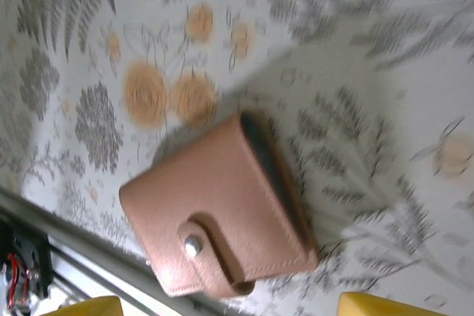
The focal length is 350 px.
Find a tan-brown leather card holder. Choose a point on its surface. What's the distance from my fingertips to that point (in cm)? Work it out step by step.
Where the fingertips would meet: pixel (231, 311), depth ≈ 9.3 cm
Tan-brown leather card holder: pixel (215, 213), depth ≈ 16.3 cm
Ahead = object depth - fingertip depth = 16.3 - 9.3 = 7.0 cm
Right of the fingertips ≈ -0.6 cm
Down from the fingertips ≈ -1.9 cm
Total distance = √(ahead² + right² + down²) = √(7.0² + (-0.6)² + (-1.9)²) = 7.3 cm
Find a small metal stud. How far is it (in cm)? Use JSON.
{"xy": [193, 245], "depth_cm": 17.1}
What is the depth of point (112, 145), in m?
0.242
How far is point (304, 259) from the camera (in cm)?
14.4
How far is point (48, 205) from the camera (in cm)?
32.8
